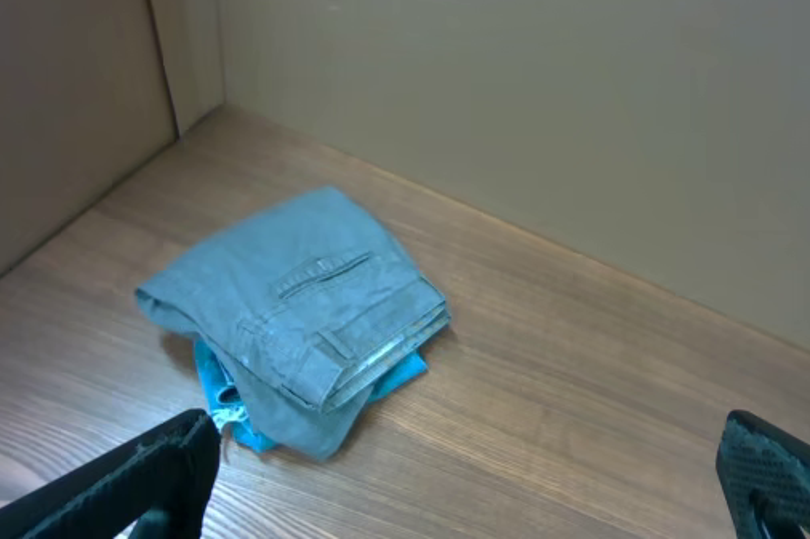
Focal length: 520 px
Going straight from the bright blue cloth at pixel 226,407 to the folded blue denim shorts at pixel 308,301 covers 13 centimetres.
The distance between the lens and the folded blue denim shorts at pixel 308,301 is 54 centimetres.
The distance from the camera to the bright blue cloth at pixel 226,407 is 50 centimetres.
